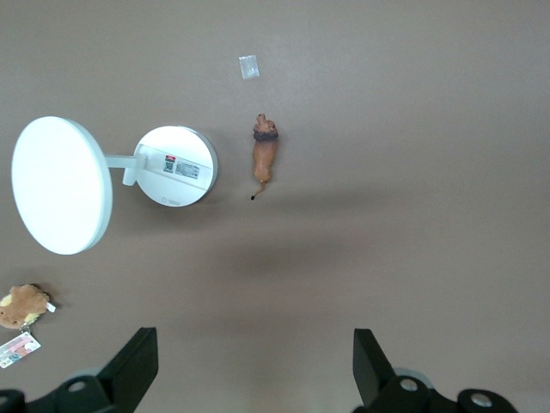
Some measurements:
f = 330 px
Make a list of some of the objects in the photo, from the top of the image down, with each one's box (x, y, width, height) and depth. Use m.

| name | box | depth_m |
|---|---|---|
| clear plastic piece | [239, 55, 21, 25] | 0.481 |
| white round lamp | [12, 116, 205, 139] | 0.276 |
| brown plush toy | [0, 285, 49, 44] | 0.542 |

